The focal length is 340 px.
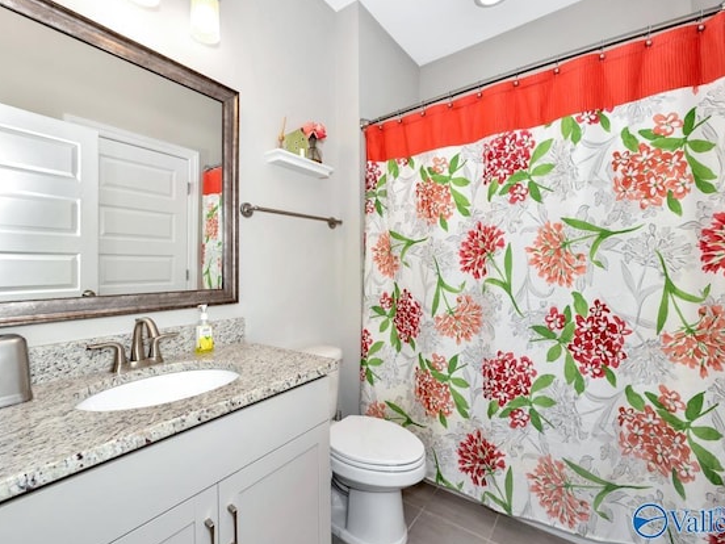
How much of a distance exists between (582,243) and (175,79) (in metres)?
1.68

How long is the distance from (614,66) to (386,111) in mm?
1162

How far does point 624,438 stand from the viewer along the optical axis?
4.32 ft

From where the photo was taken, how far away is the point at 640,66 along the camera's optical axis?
50.9 inches

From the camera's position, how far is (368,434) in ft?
4.96

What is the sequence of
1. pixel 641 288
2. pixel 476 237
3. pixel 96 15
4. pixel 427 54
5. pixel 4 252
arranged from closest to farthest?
pixel 4 252 < pixel 96 15 < pixel 641 288 < pixel 476 237 < pixel 427 54

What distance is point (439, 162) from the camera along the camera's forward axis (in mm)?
1724

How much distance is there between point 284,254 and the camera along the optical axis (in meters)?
1.66

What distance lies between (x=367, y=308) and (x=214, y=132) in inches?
45.6

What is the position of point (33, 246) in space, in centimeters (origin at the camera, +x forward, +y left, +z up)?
(89, 91, 7)

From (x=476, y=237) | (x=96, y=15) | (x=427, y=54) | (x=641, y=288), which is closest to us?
(x=96, y=15)

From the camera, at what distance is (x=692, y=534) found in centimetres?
122

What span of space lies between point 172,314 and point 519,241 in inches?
56.7

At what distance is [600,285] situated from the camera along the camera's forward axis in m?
1.34

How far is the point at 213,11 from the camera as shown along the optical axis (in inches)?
49.1

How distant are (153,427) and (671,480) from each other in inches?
66.4

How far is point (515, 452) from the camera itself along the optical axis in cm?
152

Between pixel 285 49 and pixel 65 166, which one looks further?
pixel 285 49

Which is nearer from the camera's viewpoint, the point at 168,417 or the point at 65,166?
the point at 168,417

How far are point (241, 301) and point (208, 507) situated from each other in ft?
2.67

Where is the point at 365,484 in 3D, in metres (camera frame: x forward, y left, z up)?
(1.30, -0.01, -0.81)

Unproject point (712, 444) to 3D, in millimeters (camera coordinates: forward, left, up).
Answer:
(1183, -1167, -578)

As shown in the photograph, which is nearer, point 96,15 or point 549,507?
point 96,15
